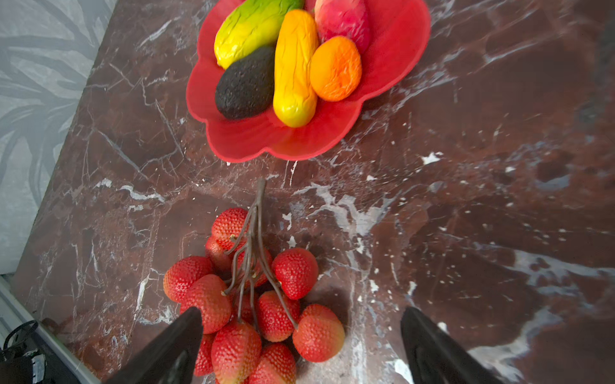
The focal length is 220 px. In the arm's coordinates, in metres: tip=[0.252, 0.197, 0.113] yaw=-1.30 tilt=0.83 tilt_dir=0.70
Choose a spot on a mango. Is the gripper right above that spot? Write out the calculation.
Mango: pixel (250, 27)
Going straight down, the gripper lands at: (348, 286)
Offset right in the picture ≈ -0.078 m
Offset up in the picture ≈ 0.253 m
Picture right, in the arm's axes = (cos(yaw), sin(yaw)) = (cos(-1.30), sin(-1.30)) = (0.267, -0.964)
Picture up, in the arm's axes = (-sin(yaw), cos(yaw)) = (0.964, 0.267)
Move = offset right × picture right + offset up × picture up = -0.078 × (0.267, -0.964) + 0.253 × (0.964, 0.267) = (0.223, 0.143) m
New position = tip + move = (0.252, 0.197) + (0.223, 0.143) = (0.475, 0.340) m
Length of the move = √(0.223² + 0.143²) = 0.265 m
Lined up (within 0.02 m)? 0.265 ≥ 0.02, so no
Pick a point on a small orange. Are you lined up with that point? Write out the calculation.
Small orange: pixel (336, 71)
Going straight down, the gripper lands at: (348, 286)
Offset right in the picture ≈ 0.011 m, after correcting for the viewing angle (in raw pixels, the point is left of the landing spot)
Offset up in the picture ≈ 0.170 m
Picture right, in the arm's axes = (cos(yaw), sin(yaw)) = (cos(-1.30), sin(-1.30)) = (0.267, -0.964)
Picture up, in the arm's axes = (-sin(yaw), cos(yaw)) = (0.964, 0.267)
Move = offset right × picture right + offset up × picture up = 0.011 × (0.267, -0.964) + 0.170 × (0.964, 0.267) = (0.167, 0.035) m
New position = tip + move = (0.252, 0.197) + (0.167, 0.035) = (0.419, 0.232) m
Length of the move = √(0.167² + 0.035²) = 0.171 m
Lined up (within 0.02 m)? 0.171 ≥ 0.02, so no
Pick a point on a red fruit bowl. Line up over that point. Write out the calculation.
Red fruit bowl: pixel (240, 139)
Going straight down, the gripper lands at: (348, 286)
Offset right in the picture ≈ -0.098 m
Offset up in the picture ≈ 0.137 m
Picture right, in the arm's axes = (cos(yaw), sin(yaw)) = (cos(-1.30), sin(-1.30)) = (0.267, -0.964)
Picture up, in the arm's axes = (-sin(yaw), cos(yaw)) = (0.964, 0.267)
Move = offset right × picture right + offset up × picture up = -0.098 × (0.267, -0.964) + 0.137 × (0.964, 0.267) = (0.106, 0.131) m
New position = tip + move = (0.252, 0.197) + (0.106, 0.131) = (0.358, 0.328) m
Length of the move = √(0.106² + 0.131²) = 0.169 m
Lined up to begin with (within 0.02 m)? 0.169 ≥ 0.02, so no
